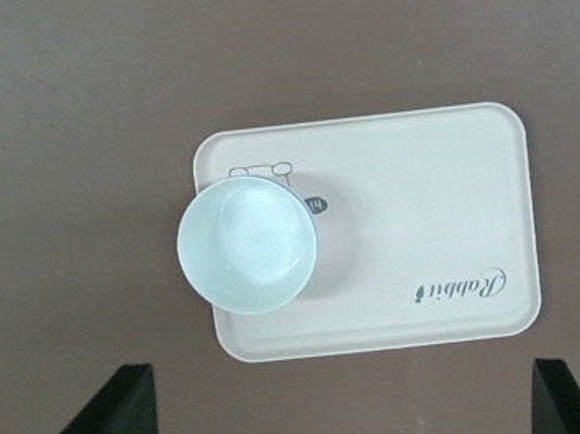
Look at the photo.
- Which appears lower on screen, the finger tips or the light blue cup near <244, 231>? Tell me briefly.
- The finger tips are lower in the photo.
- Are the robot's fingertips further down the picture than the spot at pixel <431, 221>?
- Yes.
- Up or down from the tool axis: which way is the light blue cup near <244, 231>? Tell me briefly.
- Move the gripper down.
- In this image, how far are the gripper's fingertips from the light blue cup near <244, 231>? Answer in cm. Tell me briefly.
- Estimated at 43.2 cm.
